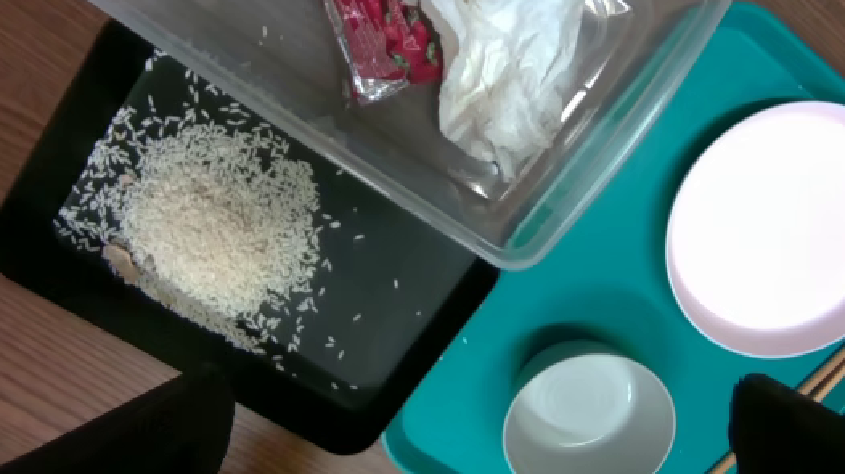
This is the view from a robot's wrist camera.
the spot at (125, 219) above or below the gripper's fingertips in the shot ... Above
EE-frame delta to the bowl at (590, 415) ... Right 0.083m; down 0.251m; forward 0.224m
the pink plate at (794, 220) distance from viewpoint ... 0.383m
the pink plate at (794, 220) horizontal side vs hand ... Right
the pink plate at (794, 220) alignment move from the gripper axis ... Right 0.230m; down 0.104m
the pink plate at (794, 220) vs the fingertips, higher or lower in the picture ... Higher
